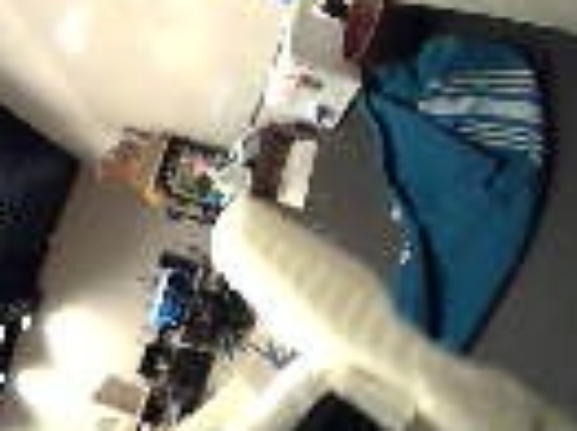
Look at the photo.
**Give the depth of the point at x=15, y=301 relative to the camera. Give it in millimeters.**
4612 mm

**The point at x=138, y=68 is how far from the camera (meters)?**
1.510 m

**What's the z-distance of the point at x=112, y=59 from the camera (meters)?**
1.450 m

